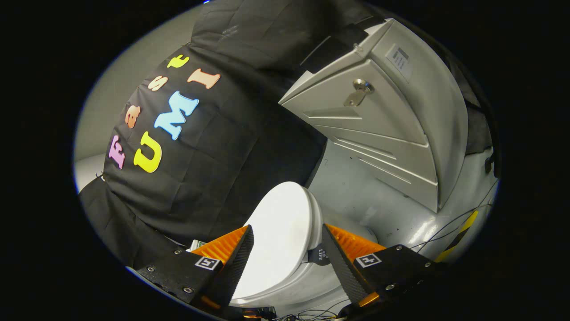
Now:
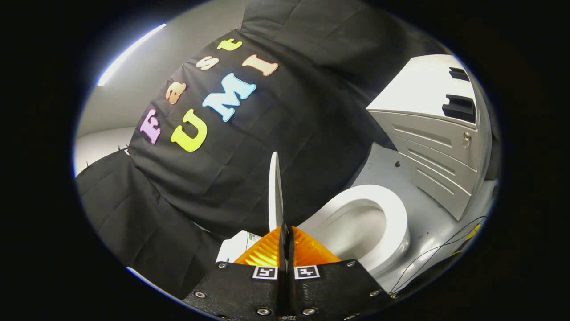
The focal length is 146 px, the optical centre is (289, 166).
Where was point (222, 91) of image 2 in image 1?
[170, 110]
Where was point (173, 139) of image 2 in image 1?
[135, 162]
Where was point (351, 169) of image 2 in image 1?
[306, 169]
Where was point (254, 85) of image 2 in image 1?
[197, 100]
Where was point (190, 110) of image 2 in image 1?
[146, 133]
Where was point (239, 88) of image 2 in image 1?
[184, 105]
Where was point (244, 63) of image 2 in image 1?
[189, 79]
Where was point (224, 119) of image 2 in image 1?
[173, 138]
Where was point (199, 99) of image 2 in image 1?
[151, 120]
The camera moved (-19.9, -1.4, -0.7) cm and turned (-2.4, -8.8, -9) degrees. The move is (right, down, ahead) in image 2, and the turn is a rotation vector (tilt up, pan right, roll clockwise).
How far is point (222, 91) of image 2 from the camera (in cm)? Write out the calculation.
Match in image 1: (170, 110)
Lens distortion: too large to triangulate
Depth by eye ≈ 87.2 cm
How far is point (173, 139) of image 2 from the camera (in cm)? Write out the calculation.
Match in image 1: (135, 162)
Lens distortion: too large to triangulate
Depth by eye ≈ 86.7 cm
